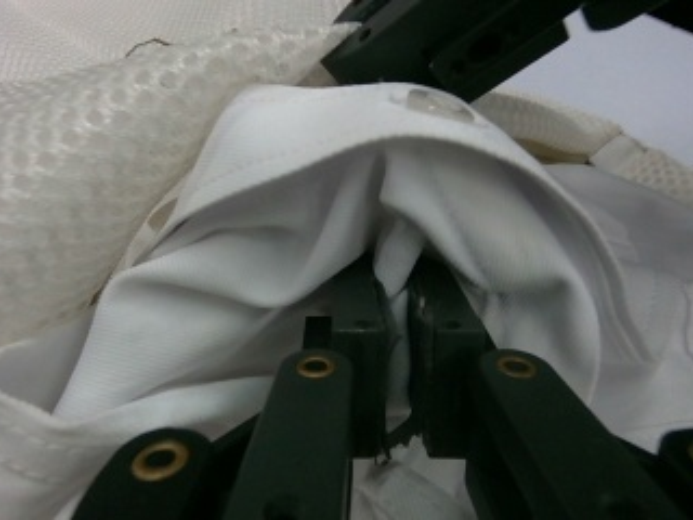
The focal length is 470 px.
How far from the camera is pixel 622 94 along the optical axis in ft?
1.004

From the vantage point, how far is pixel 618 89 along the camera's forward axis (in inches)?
12.13

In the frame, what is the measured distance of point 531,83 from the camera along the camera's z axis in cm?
30.3

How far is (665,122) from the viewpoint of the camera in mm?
295

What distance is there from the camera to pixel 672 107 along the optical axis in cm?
30.3

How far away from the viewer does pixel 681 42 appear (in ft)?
1.113

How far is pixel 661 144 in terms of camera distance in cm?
28.6
